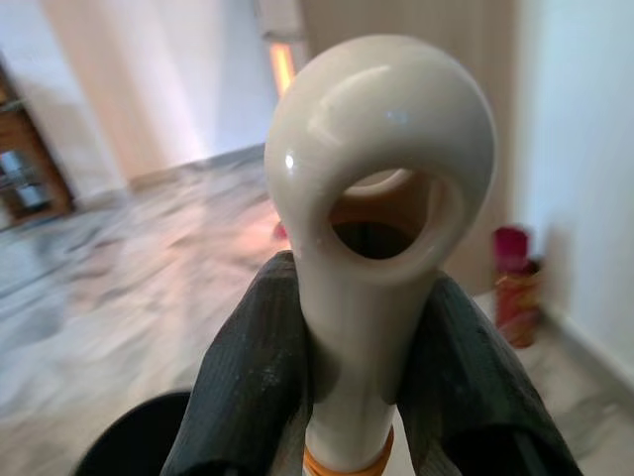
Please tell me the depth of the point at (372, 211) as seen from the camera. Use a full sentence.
Along the camera's viewing axis, the point at (372, 211) is 6.4 centimeters out.

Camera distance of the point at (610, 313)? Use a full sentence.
The distance from the camera to the point at (610, 313) is 78.1 centimeters.

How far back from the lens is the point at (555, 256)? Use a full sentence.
The photo places the point at (555, 256) at a depth of 89.0 centimeters.

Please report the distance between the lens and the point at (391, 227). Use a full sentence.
In this image, the depth of the point at (391, 227) is roughly 6.4 centimeters.

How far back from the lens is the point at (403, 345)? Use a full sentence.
The camera sees the point at (403, 345) at a depth of 6.7 centimeters.

